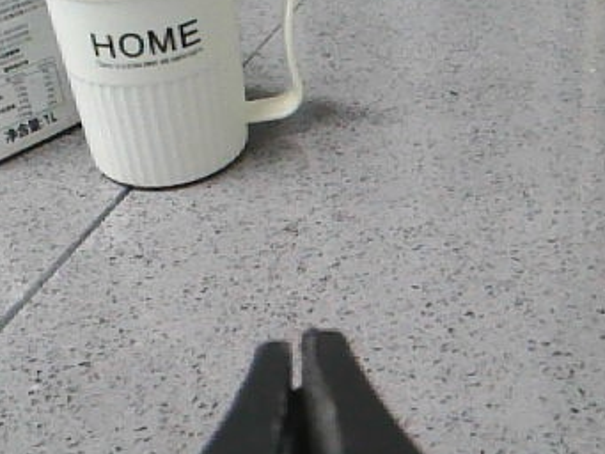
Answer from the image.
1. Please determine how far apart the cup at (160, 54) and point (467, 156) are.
about 5.7 inches
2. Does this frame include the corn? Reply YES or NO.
NO
